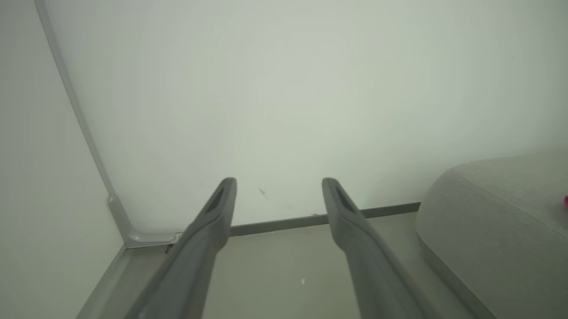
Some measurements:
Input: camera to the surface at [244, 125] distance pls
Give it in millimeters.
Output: 648 millimeters.
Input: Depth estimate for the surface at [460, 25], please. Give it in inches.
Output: 23.9 inches.
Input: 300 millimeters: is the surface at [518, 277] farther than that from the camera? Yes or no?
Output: Yes.
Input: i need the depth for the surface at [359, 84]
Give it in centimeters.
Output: 64.8 centimeters.
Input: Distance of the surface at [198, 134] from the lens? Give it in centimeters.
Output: 63.7 centimeters.
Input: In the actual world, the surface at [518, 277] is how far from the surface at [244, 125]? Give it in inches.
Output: 27.1 inches.
